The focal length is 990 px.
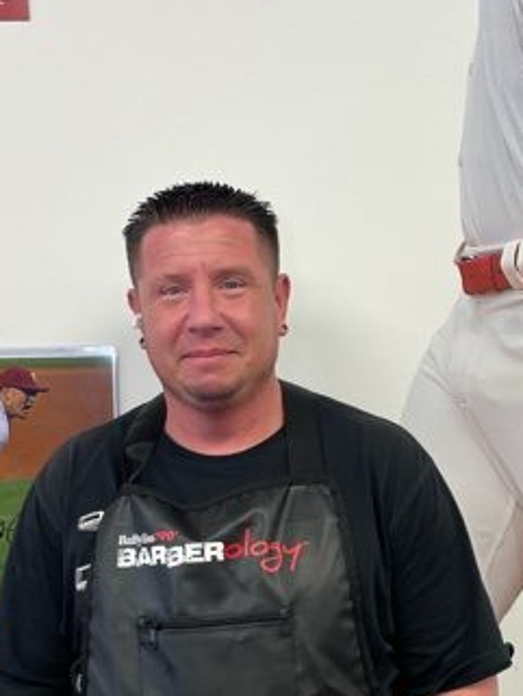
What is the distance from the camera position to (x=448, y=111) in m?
1.34

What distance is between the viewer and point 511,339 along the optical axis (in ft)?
4.12

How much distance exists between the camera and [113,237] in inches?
52.4

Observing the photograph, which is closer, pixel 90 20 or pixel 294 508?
pixel 294 508

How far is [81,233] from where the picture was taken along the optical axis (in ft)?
4.36

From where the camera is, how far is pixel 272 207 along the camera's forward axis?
52.5 inches

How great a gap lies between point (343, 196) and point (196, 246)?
1.19 ft

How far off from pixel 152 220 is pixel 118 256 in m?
0.28

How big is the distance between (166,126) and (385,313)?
0.38 m

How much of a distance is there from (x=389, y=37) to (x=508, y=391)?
49 centimetres

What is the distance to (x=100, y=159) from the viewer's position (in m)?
1.33

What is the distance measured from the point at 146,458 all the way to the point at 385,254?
47 centimetres

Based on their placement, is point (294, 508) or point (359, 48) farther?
point (359, 48)

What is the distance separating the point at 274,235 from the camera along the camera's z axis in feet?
3.60

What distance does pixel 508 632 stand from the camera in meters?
1.33

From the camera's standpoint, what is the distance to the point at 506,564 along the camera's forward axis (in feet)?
4.24

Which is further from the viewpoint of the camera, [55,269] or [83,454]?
[55,269]

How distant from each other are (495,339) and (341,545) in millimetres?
405

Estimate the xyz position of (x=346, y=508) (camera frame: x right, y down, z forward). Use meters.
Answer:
(0.09, 0.17, 1.02)

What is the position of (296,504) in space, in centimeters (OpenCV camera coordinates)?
(4, 16, 101)

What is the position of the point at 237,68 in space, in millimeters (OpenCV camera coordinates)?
(-31, -363, 1329)
